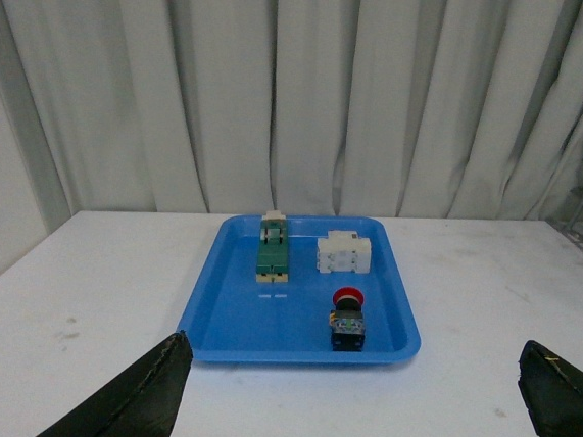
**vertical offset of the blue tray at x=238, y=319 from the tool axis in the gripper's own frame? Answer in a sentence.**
Go 26.1 centimeters down.

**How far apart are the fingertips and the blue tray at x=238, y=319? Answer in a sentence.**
I'd put it at 42.9 centimeters.

